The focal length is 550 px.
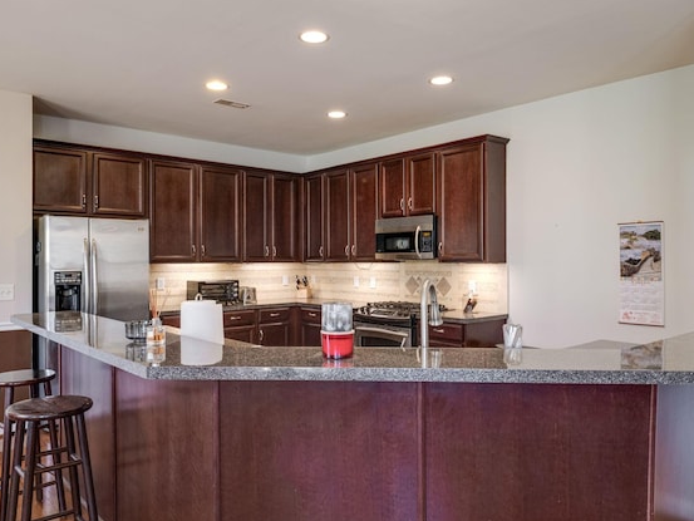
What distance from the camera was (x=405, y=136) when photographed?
216 inches

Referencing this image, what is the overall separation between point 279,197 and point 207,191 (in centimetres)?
88

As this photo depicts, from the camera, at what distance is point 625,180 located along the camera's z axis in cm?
390

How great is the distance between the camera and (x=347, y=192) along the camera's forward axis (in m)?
5.73

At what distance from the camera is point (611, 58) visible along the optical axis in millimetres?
3470

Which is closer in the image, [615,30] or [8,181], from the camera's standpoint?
[615,30]

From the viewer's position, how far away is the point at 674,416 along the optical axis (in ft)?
5.92

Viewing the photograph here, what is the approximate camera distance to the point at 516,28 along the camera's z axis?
3.03 meters

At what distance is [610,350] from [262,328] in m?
4.18

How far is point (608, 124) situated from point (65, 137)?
4480 millimetres

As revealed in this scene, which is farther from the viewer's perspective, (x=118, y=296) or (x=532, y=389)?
(x=118, y=296)

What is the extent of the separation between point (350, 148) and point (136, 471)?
4.46 meters

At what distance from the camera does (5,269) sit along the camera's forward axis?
13.6ft

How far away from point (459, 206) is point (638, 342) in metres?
1.68

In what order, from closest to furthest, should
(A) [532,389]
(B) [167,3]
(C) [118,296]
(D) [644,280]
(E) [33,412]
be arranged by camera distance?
(A) [532,389] < (E) [33,412] < (B) [167,3] < (D) [644,280] < (C) [118,296]

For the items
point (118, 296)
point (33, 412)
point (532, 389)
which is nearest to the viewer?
point (532, 389)

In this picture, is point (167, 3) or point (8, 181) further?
point (8, 181)

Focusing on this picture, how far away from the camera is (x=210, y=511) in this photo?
6.19ft

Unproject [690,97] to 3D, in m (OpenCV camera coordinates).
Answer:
(2.22, -1.05, 3.57)

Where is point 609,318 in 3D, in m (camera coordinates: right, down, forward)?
(1.88, 0.41, 3.97)

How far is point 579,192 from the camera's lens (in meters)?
4.16

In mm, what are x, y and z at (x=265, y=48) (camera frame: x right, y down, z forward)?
(-490, -1273, 3304)

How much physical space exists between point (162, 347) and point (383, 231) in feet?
11.0
